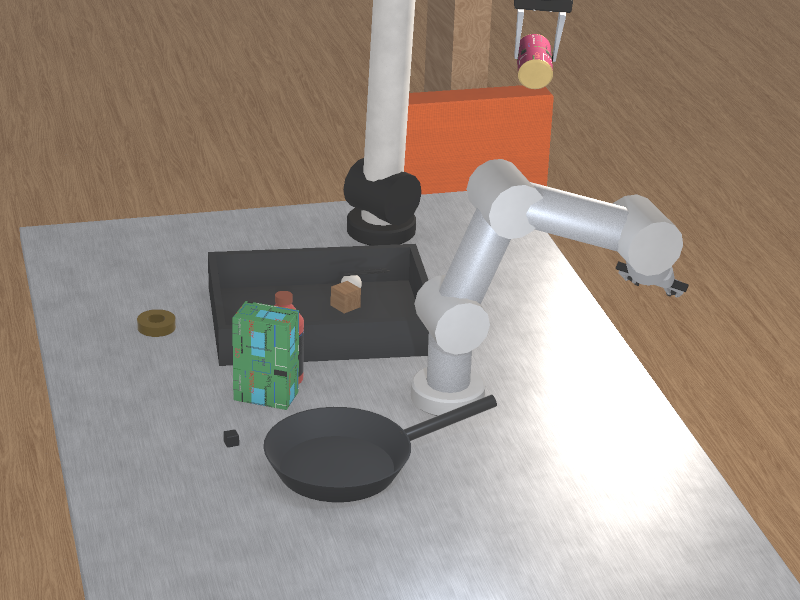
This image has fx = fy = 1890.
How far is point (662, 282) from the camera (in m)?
3.241
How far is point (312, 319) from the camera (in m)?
3.524
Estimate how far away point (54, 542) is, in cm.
434.3
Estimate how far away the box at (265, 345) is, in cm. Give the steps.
Real size ≈ 17.6 cm
Endpoints: (265, 304), (265, 405)
Apparent size = 405 - 304 = 101 px
Distance from the camera = focal length · real size / apparent size = 1890 · 17.6 / 101 = 329.3 cm
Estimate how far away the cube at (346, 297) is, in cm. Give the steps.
Real size ≈ 6.0 cm
Endpoints: (346, 281), (346, 312)
Apparent size = 312 - 281 = 31 px
Distance from the camera = focal length · real size / apparent size = 1890 · 6.0 / 31 = 365.8 cm
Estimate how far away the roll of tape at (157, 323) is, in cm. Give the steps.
Real size ≈ 6.9 cm
Endpoints: (137, 323), (175, 323)
Apparent size = 175 - 137 = 38 px
Distance from the camera = focal length · real size / apparent size = 1890 · 6.9 / 38 = 343.2 cm
